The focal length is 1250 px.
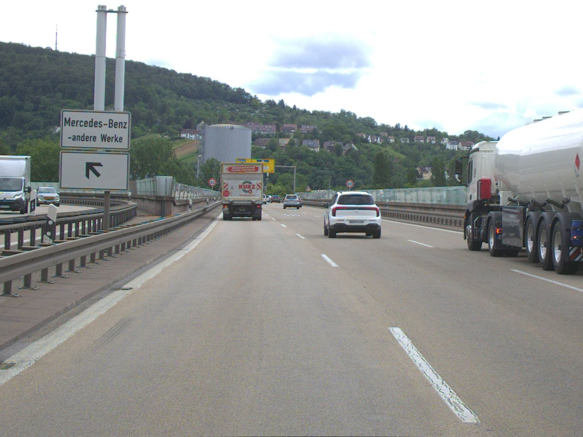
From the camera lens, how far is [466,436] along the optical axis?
8076 millimetres

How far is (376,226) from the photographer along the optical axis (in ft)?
142

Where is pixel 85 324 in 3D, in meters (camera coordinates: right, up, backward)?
(-2.40, -1.23, -14.59)

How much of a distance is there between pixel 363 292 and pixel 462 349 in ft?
22.8

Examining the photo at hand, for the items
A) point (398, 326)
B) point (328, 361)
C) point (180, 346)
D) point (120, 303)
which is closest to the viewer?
point (328, 361)

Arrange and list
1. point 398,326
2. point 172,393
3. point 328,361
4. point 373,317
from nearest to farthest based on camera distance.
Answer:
point 172,393
point 328,361
point 398,326
point 373,317

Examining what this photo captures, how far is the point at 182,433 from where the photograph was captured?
8.04 metres

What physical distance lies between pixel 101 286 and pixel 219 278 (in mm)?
3743

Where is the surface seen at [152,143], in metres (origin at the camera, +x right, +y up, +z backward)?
(-3.22, 1.72, -28.99)

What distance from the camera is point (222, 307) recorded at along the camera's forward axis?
1676cm

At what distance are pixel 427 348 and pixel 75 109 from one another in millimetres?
20207

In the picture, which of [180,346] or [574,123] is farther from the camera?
[574,123]

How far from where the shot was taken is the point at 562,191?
83.9ft

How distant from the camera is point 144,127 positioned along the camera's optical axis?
1141 inches

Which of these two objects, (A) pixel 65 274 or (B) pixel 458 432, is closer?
(B) pixel 458 432

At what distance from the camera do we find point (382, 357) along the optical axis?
11.9 meters

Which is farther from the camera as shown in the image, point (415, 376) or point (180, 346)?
point (180, 346)

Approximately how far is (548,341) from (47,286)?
8.40m

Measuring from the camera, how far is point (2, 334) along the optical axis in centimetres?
1293

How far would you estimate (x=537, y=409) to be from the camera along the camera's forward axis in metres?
9.08

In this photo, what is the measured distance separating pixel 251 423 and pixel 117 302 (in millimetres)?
8999

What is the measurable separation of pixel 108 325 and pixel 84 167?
1486cm

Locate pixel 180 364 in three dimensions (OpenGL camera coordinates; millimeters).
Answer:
(-999, -1307, -11266)
